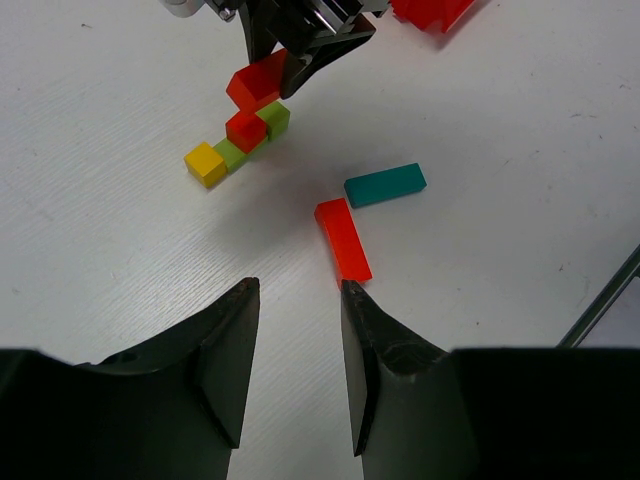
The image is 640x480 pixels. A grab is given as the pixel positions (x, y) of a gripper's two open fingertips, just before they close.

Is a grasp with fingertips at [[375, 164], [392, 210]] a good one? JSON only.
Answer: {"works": true}

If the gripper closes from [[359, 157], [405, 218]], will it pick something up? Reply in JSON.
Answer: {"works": true}

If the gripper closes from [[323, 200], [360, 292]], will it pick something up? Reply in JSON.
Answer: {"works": true}

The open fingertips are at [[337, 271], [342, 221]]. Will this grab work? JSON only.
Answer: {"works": false, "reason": "too_narrow"}

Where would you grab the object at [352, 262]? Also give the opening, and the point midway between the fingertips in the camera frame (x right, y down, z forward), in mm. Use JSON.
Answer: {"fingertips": [[314, 253], [364, 239]], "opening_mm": 47, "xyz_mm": [25, 2, 352]}

